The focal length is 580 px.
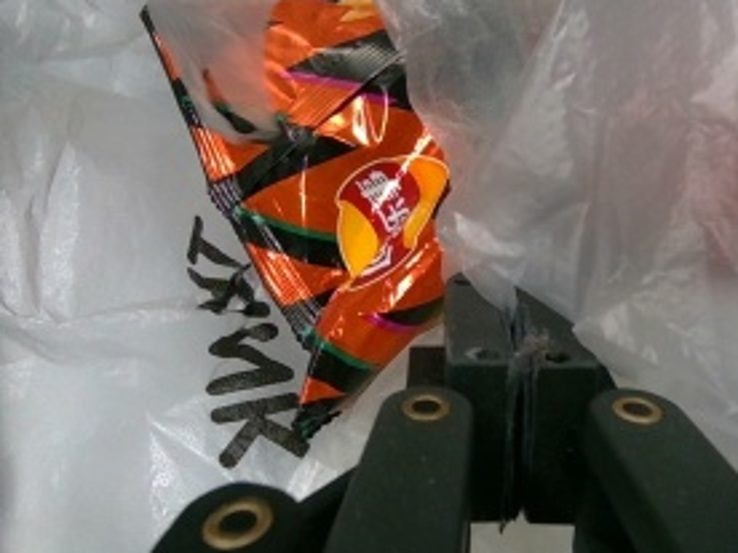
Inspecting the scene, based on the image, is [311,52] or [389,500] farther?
[311,52]

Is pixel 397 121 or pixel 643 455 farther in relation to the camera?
pixel 397 121

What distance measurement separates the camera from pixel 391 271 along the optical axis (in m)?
0.16

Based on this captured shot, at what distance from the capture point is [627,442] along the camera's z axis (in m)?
0.06

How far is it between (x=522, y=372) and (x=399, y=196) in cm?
8.8

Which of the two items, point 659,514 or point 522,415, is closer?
point 659,514

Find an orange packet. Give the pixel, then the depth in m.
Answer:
(354,217), 0.161 m

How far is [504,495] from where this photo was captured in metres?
0.08

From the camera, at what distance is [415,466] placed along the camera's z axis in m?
0.06

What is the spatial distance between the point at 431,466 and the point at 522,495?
25 millimetres

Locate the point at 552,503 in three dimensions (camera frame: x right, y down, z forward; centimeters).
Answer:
(2.5, 3.1, 7.8)

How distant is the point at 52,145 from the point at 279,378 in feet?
0.46

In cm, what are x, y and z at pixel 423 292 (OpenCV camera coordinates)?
(1.5, 0.4, 15.7)

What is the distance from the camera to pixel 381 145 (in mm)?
161

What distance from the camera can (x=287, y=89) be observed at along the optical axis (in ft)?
0.55

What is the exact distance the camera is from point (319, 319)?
16.0 cm

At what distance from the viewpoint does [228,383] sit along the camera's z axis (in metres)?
0.22
